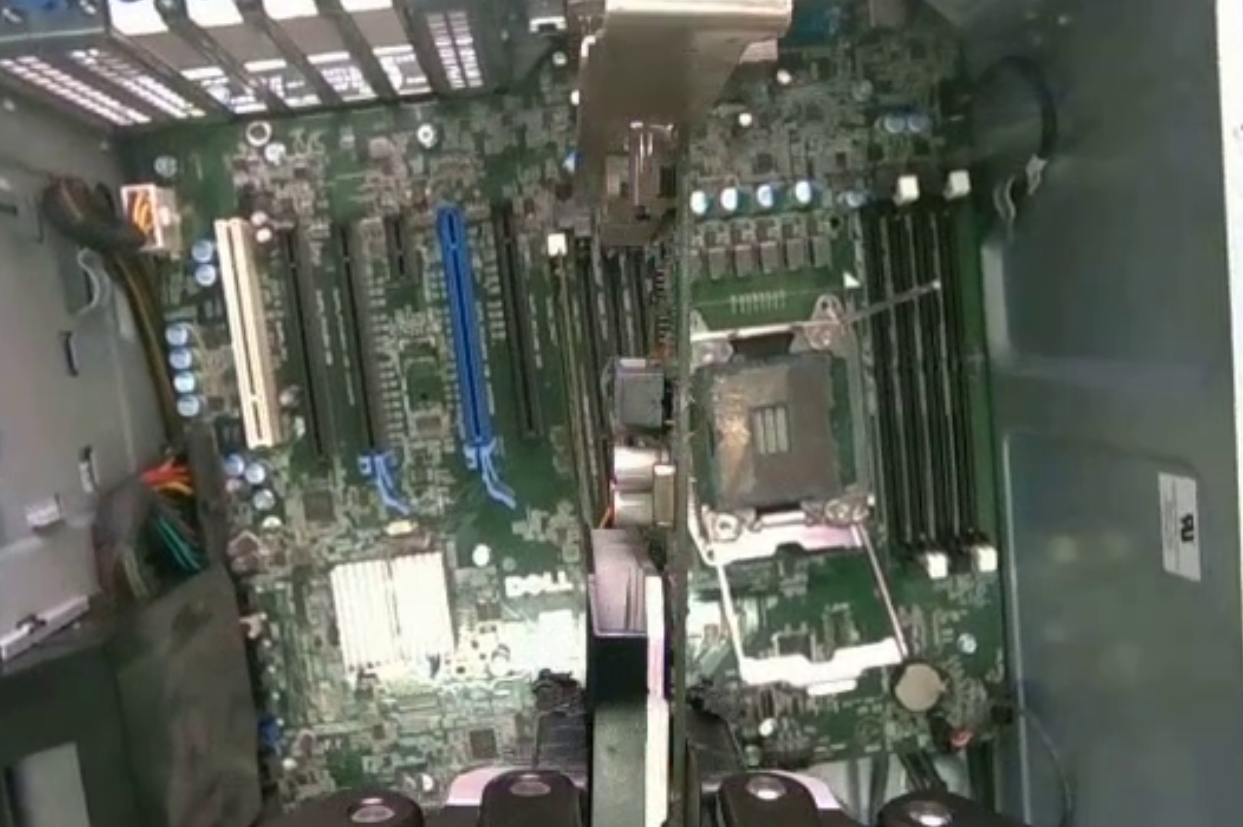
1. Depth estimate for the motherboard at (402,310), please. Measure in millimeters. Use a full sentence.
Measured from the camera, the motherboard at (402,310) is 363 mm away.
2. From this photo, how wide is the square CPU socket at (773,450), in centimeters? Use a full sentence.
From the image, the width of the square CPU socket at (773,450) is estimated at 5.0 cm.
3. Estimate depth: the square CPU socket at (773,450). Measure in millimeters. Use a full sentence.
The distance from the camera to the square CPU socket at (773,450) is 374 mm.
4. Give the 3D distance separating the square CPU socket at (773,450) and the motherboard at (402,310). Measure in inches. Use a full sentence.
The square CPU socket at (773,450) and the motherboard at (402,310) are 6.2 in apart.
